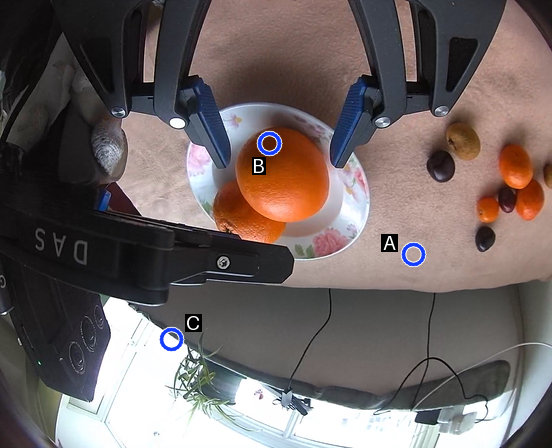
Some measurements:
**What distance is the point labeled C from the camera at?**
Estimated at 144.5cm.

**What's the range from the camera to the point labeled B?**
The depth is 13.0cm.

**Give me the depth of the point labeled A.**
It's roughly 21.7cm from the lens.

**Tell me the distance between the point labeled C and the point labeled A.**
Roughly 193.0cm in a straight line.

